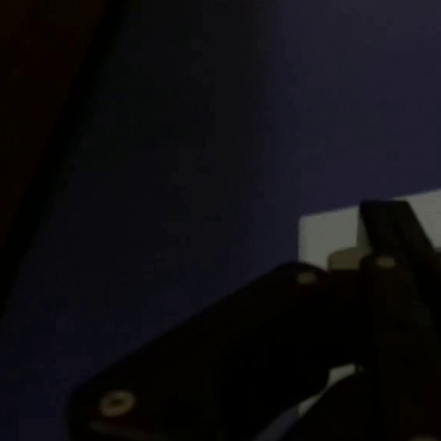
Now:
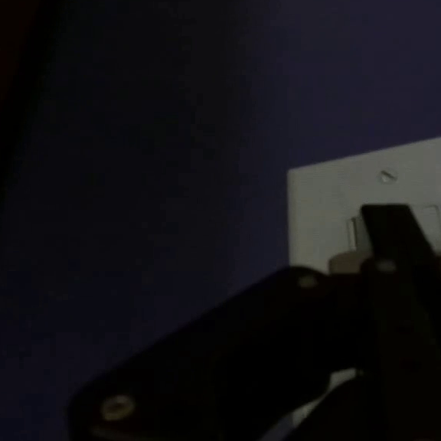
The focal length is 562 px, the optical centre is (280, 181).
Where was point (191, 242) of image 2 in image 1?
[210, 282]
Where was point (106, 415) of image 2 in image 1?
on the gripper
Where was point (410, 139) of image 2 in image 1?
[411, 194]
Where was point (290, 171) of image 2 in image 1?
[303, 221]
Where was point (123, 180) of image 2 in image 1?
[150, 227]
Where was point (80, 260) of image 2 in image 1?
[107, 298]
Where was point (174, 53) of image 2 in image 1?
[200, 118]
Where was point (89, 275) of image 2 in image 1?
[115, 311]
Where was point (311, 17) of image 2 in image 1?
[324, 90]
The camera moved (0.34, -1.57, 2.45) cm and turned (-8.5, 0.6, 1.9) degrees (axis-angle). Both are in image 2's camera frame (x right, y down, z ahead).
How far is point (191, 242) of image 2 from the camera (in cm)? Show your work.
Match in image 1: (210, 282)
Lens distortion: small
Corrected for the turn = (210, 282) rotated by (8.5, -0.6, -1.9) degrees = (207, 200)
Shift in y = 200 - 242 = -42 px
Pixels from centre = 200 - 181 = 19 px
Depth = (focal length × move down - pixels from centre × move ahead) / shift = (562 × (-1.57) - 19 × 2.45) / (-42) = (-882.34 - 46.55) / (-42) = -928.89 / (-42) = 22.1 cm
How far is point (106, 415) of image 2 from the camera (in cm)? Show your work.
Match in image 1: it moves with the camera, so can't triangulate
Estimated depth ≈ 8.2 cm
